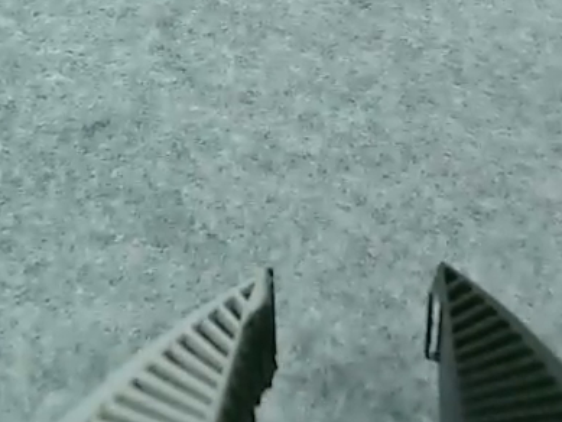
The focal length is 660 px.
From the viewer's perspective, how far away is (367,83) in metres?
0.233

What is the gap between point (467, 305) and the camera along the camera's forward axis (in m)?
0.112

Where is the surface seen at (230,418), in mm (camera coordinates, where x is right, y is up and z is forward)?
(-7, -30, 99)

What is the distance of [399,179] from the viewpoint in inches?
8.57

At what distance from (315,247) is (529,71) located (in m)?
0.111

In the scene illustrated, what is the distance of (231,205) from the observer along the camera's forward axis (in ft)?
0.695

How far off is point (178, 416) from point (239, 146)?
0.138m

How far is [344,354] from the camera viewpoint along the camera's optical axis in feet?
0.636

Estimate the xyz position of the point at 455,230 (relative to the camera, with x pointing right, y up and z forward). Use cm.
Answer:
(5.7, -0.6, 21.1)

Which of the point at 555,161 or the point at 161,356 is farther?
the point at 555,161

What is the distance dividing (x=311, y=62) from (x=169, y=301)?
9.9 centimetres

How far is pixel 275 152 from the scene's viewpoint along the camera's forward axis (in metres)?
0.220

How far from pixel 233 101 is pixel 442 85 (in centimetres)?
7.7

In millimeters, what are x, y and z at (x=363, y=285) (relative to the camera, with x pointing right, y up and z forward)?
(25, -23, 202)

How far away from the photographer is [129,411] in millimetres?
93

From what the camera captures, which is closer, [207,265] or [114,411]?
[114,411]

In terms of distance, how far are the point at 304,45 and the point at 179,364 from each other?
6.45 inches

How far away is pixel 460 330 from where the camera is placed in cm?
10.7

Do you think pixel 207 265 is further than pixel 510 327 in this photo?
Yes

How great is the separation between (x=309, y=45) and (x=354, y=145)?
45 millimetres

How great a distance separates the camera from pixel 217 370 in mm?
100
